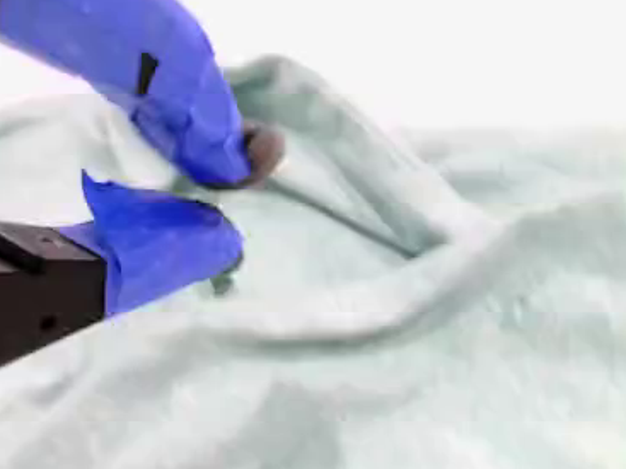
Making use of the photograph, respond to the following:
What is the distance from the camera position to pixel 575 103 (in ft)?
0.700

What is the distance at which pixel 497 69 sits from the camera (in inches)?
9.08

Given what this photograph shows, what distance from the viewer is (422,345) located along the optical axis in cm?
18.5

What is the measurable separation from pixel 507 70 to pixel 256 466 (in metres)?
0.148

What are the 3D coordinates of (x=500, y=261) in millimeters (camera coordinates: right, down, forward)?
(47, 8, 184)

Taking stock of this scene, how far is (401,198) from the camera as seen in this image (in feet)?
0.659

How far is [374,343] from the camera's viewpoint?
0.188 metres

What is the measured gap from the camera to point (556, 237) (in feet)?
0.594

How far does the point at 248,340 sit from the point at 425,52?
0.123m

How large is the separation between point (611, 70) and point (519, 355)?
99 mm

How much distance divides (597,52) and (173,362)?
158 mm

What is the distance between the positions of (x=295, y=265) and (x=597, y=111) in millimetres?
97

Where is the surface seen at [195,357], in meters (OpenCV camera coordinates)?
(-0.032, 0.037, 0.198)

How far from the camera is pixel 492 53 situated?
234 millimetres

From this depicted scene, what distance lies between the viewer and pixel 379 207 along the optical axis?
20.5 cm

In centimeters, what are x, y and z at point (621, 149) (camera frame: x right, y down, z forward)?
(8.2, -2.5, 19.8)

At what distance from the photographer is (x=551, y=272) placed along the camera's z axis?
0.592 ft
